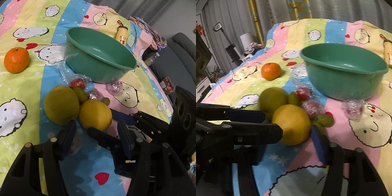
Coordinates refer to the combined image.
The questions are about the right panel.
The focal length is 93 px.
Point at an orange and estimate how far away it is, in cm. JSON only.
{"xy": [271, 71], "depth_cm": 25.3}
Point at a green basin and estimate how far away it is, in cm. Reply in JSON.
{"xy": [343, 71], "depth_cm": 10.0}
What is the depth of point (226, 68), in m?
1.70
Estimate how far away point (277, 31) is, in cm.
51.7
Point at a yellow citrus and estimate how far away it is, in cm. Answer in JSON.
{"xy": [292, 124], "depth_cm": 10.4}
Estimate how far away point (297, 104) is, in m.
0.15
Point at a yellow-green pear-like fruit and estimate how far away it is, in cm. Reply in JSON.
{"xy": [273, 101], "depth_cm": 14.0}
